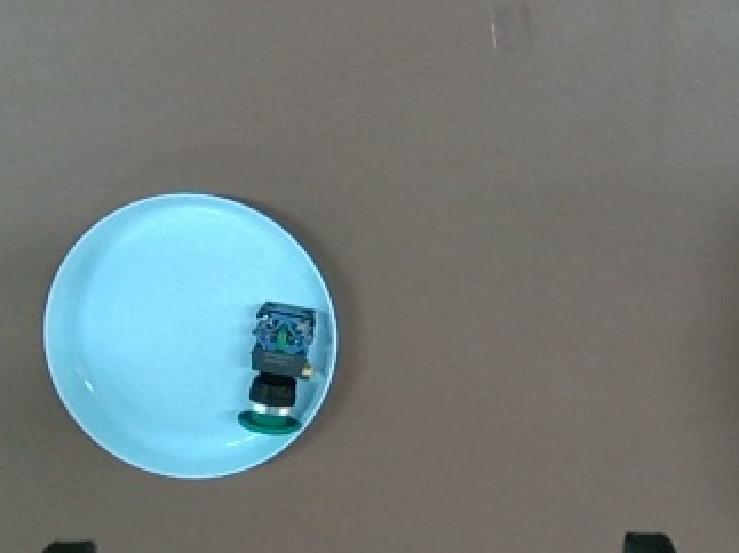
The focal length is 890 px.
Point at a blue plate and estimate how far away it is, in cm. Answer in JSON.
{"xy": [156, 293], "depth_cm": 56.9}
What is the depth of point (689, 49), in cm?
55.2
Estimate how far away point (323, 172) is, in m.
0.562
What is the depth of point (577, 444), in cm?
58.2
